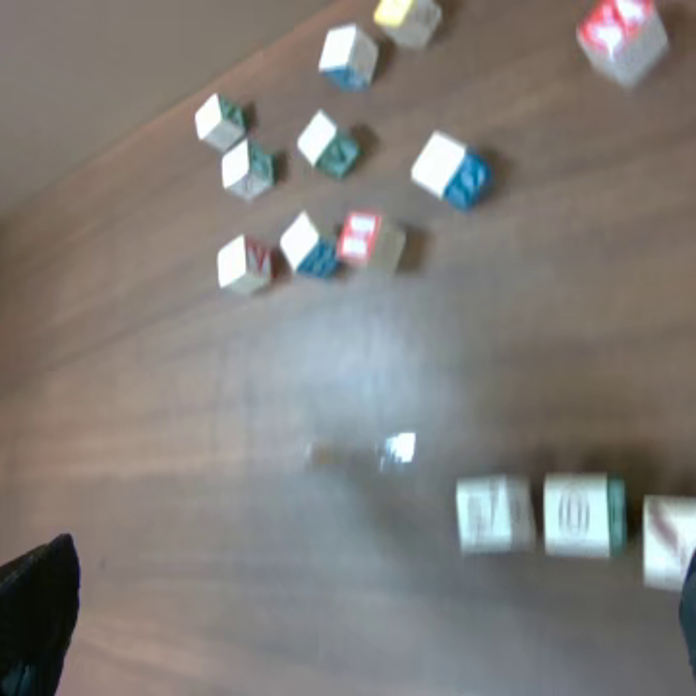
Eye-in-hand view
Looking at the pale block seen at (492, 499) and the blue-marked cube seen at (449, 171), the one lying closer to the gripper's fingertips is the pale block.
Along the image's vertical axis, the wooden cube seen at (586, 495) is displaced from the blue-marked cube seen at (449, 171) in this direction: down.
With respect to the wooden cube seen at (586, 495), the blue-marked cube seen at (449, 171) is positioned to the left in the frame.
